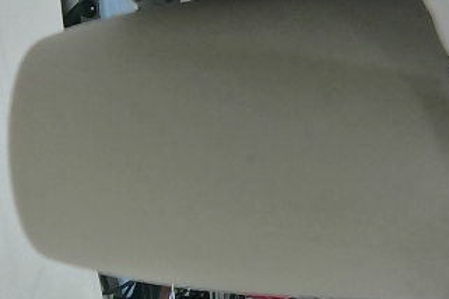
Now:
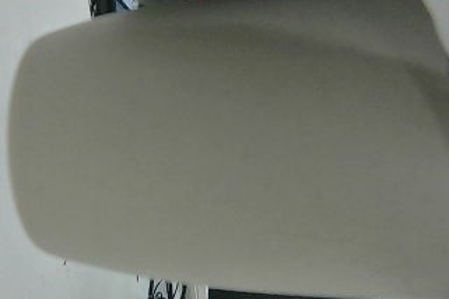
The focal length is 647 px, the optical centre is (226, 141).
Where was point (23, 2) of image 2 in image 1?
hidden
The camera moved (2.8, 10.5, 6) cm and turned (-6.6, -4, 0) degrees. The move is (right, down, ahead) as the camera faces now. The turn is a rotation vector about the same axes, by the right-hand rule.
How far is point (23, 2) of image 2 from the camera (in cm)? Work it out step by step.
Match in image 1: hidden, so can't triangulate
Depth: about 42.1 cm
